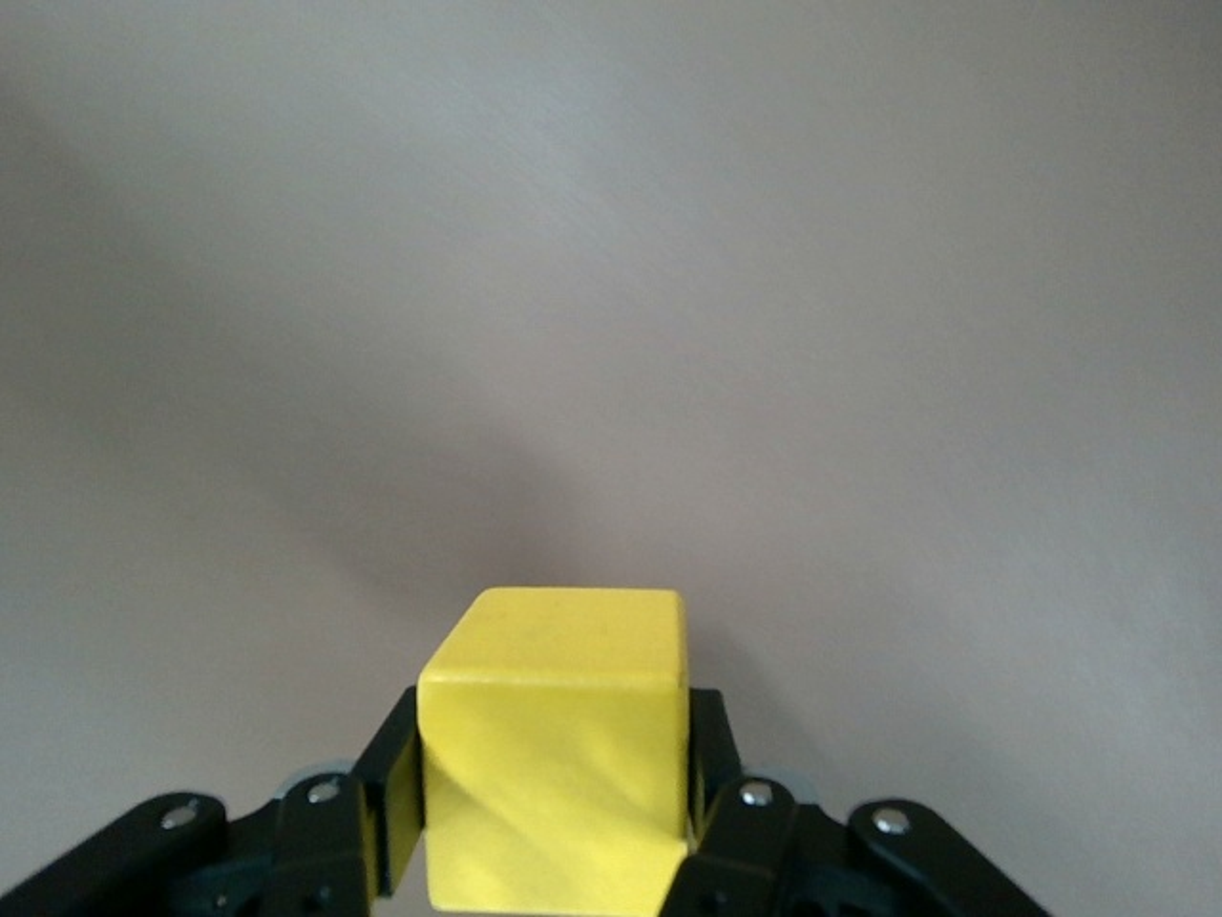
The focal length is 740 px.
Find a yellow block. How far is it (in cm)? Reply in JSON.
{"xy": [554, 692], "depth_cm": 12.7}
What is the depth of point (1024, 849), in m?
0.23
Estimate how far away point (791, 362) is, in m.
0.22
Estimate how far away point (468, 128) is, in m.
0.23
